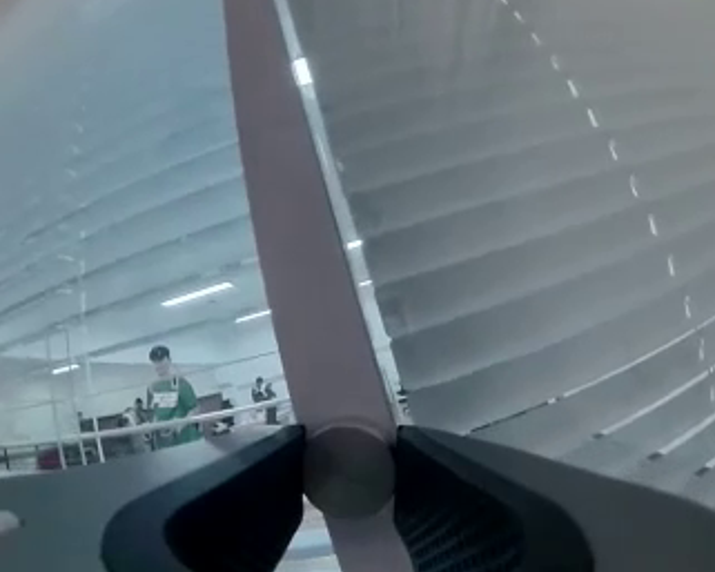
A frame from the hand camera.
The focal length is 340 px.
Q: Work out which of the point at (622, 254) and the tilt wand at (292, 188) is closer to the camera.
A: the tilt wand at (292, 188)
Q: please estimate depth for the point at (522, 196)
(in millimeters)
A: 155 millimeters
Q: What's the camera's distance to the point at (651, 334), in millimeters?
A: 133 millimeters
